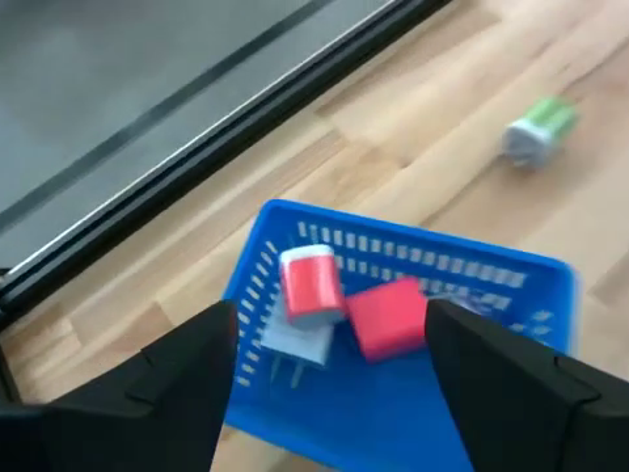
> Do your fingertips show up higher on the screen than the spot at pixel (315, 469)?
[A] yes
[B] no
[A]
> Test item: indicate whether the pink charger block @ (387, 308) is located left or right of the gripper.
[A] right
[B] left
[A]
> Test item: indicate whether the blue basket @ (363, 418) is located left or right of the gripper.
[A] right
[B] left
[A]
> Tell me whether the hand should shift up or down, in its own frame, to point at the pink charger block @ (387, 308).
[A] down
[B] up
[A]
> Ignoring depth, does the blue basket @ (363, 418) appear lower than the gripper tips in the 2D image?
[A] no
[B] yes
[B]
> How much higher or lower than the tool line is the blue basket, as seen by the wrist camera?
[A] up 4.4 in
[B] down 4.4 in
[B]
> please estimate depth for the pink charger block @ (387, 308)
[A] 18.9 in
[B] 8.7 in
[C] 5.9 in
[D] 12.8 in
[B]
